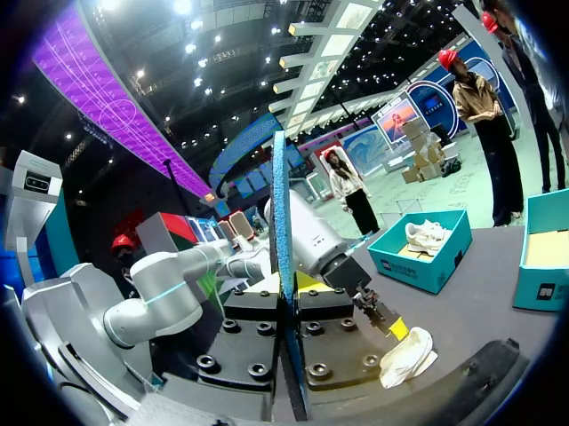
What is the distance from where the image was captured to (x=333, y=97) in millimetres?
7615

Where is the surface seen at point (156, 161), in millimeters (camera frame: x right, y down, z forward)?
(-5477, -1775, 6253)

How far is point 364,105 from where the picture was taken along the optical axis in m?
7.547

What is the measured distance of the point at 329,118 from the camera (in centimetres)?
798.3

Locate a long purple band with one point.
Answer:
(90, 89)

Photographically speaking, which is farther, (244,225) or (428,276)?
(244,225)

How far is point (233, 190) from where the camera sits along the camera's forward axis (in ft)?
25.790

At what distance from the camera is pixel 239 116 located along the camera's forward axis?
7.115 metres

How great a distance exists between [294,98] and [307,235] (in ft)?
26.937

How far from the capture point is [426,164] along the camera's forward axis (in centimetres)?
342.3

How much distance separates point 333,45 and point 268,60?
2.552 m

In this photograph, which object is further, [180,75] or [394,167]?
[394,167]

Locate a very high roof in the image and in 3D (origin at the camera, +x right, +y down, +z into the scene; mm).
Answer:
(293, 53), at (190, -5456, 5234)

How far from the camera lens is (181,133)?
6229mm

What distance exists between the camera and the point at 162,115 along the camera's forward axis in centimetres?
494.3

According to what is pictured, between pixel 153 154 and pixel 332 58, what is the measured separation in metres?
8.039

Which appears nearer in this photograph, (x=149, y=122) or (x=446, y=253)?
(x=446, y=253)

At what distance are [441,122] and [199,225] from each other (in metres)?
9.454

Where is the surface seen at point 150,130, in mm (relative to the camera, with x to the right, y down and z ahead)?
(-4736, -2545, 4831)
